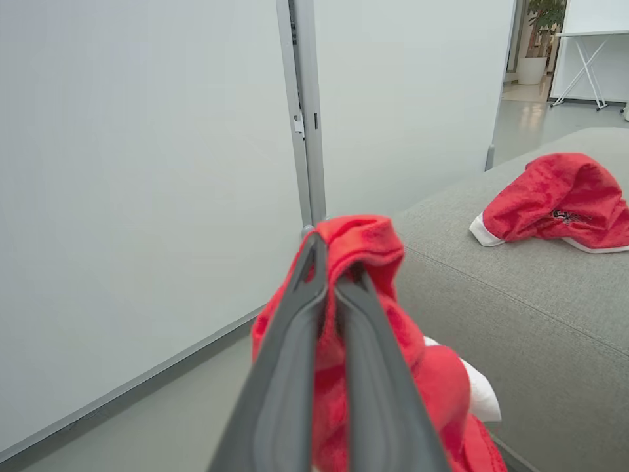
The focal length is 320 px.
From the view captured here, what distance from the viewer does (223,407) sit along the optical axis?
641mm

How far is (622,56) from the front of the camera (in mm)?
2701

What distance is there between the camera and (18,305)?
467 mm

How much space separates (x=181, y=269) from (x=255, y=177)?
230 millimetres

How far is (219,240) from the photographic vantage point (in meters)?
0.653

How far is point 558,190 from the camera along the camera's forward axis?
404 mm

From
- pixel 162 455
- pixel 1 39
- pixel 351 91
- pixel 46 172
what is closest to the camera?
pixel 1 39

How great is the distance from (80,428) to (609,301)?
88.7cm

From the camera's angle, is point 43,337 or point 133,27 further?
point 43,337

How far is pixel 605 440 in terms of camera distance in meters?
0.320

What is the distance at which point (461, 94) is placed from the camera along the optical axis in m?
1.051

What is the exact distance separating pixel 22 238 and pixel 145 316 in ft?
0.782

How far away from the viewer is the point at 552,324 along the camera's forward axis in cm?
35.9

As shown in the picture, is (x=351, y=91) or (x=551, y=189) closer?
(x=551, y=189)

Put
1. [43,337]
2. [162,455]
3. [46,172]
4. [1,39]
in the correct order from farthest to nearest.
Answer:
1. [162,455]
2. [43,337]
3. [46,172]
4. [1,39]

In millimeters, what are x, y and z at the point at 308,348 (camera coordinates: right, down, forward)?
(-1, 23, 67)

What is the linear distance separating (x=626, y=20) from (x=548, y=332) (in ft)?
12.480

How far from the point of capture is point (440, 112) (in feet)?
3.291

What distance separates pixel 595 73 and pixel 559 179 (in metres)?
3.803

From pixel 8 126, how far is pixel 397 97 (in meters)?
0.802

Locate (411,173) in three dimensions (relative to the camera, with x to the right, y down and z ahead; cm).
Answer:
(31.1, -20.0, 101.2)

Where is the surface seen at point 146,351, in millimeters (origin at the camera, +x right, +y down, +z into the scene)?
(-326, 224, 629)

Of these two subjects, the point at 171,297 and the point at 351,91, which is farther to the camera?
the point at 351,91
